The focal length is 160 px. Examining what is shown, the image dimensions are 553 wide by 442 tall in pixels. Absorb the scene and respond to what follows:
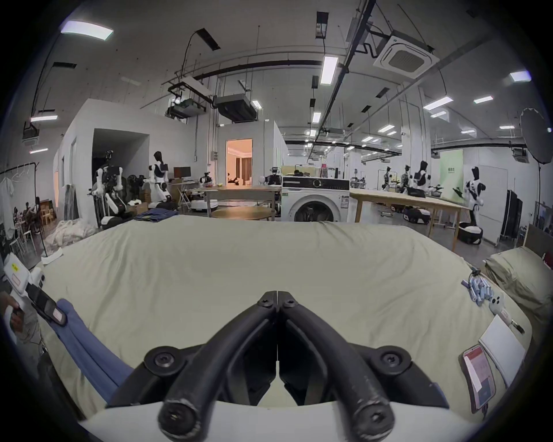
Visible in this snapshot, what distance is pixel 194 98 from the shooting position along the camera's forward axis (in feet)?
14.681

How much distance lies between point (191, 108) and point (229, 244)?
19.583 ft

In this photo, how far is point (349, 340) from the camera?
22.0cm

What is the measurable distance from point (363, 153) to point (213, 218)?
8234 millimetres

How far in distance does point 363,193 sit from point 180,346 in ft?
4.793

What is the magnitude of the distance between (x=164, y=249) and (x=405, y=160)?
7.235m

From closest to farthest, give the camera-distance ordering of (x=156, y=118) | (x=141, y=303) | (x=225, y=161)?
(x=141, y=303), (x=156, y=118), (x=225, y=161)

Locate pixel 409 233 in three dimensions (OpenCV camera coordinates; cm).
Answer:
(77.7, 7.4, 74.9)

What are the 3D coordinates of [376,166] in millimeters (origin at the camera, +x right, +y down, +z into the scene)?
(4680, -2569, 6517)

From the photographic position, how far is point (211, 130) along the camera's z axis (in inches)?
213.01

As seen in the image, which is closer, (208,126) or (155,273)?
(155,273)

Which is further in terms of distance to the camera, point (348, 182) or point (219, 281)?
point (348, 182)

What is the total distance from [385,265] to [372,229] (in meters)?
0.424

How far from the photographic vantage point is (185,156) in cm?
517.6

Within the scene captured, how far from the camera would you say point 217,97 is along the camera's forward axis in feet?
13.771

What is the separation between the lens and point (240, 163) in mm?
6765

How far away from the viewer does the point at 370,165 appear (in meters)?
6.657

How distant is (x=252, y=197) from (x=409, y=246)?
133.0 centimetres

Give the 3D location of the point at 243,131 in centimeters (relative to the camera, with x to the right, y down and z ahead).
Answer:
(-131.6, -356.6, 580.3)

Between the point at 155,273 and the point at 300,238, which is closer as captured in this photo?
the point at 155,273

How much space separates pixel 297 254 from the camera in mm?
551

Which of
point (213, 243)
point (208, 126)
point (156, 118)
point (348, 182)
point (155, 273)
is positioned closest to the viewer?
point (155, 273)

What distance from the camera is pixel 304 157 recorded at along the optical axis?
7.771 meters
